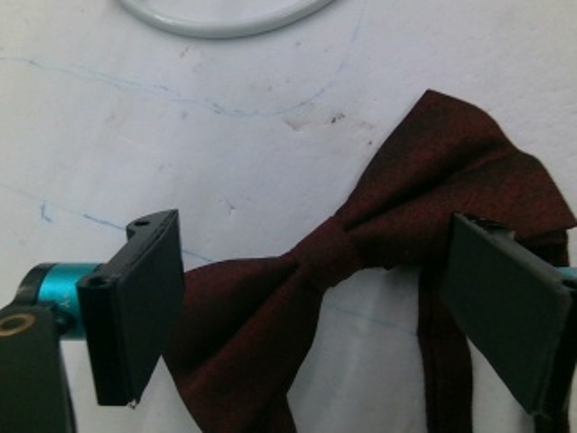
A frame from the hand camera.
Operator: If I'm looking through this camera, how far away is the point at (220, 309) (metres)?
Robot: Around 0.100m.
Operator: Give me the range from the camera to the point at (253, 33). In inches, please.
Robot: It's about 5.8in away.
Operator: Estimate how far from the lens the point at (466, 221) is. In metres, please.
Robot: The camera is 0.086m from the point at (466, 221).
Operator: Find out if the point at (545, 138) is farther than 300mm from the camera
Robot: No.
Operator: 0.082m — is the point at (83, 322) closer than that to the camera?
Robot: Yes.
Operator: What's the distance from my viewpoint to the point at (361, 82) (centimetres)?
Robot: Around 13.7cm.
